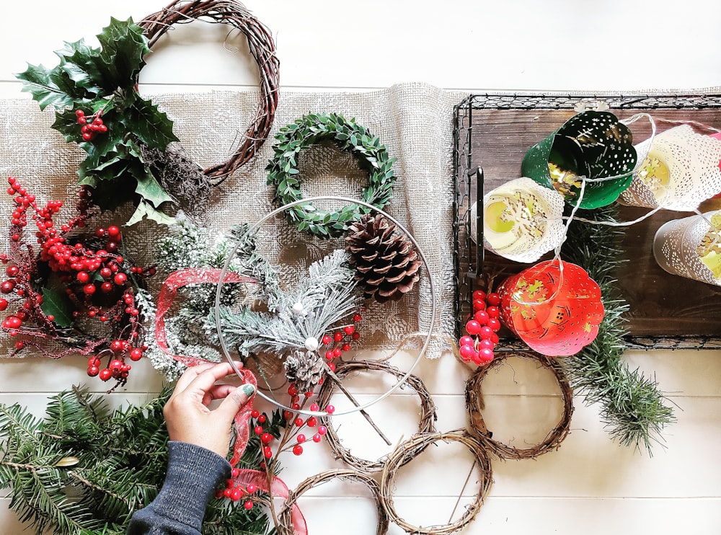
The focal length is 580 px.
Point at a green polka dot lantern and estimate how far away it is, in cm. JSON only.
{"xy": [585, 159], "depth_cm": 73.9}
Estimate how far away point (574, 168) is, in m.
0.75
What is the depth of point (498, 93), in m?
0.81
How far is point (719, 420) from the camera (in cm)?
82.6
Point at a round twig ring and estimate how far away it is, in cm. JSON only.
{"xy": [388, 369], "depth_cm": 76.9}
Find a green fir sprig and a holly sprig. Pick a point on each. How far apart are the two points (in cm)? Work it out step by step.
Green fir sprig: pixel (608, 350), depth: about 75.0 cm
Holly sprig: pixel (118, 115), depth: about 70.9 cm
Offset across the image: about 68.3 cm
Depth offset = 75.0 - 70.9 = 4.1 cm
Straight-line distance = sqrt(offset across the image^2 + depth offset^2) = sqrt(68.3^2 + 4.1^2) = 68.4 cm
